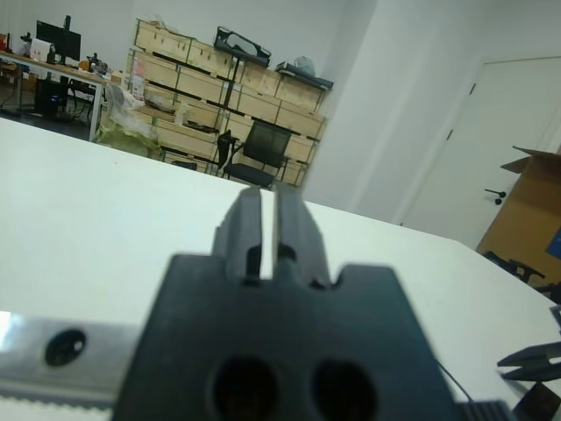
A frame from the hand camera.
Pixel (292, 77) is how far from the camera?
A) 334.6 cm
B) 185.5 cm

A) 334.6 cm

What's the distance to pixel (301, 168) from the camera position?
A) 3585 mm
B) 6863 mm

A) 3585 mm

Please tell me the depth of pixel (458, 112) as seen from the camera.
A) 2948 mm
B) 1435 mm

A) 2948 mm

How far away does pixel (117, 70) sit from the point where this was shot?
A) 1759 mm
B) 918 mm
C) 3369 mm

C) 3369 mm

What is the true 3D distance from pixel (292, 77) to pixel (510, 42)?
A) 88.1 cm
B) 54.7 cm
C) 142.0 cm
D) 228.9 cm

D) 228.9 cm

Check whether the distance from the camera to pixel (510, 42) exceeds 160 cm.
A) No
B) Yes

B) Yes

